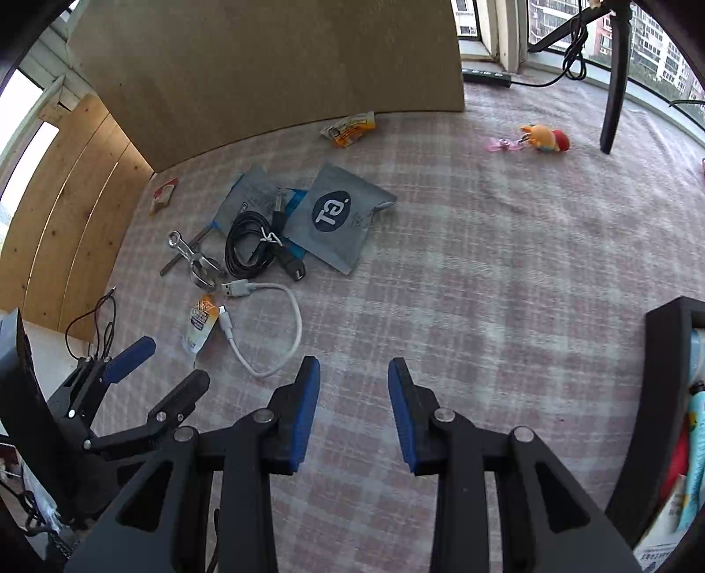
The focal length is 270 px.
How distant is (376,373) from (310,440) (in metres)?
0.067

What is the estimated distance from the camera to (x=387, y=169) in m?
0.210

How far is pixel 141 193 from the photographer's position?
390mm

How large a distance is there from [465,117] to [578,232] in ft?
0.486

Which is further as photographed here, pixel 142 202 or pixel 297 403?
pixel 142 202

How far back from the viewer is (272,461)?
0.200ft

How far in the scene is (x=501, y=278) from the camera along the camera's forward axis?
157mm

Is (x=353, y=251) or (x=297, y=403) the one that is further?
(x=353, y=251)

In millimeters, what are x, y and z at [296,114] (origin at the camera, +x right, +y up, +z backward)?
(-65, 203, -257)

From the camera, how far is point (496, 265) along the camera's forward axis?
16.1 cm

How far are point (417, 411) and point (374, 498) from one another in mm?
113

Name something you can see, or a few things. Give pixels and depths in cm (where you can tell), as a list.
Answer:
- black open-topped box [661,397]
- pink-and-white checked tablecloth [507,273]: 15.6 cm
- orange toy keyring [544,139]

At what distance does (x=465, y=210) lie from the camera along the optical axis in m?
0.178

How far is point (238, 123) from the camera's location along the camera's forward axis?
10.89 inches

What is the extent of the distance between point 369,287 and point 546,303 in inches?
4.75

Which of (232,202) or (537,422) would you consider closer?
(537,422)

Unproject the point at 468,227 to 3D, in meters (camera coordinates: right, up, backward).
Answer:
(0.080, 0.046, -0.174)

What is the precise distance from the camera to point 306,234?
0.685 feet
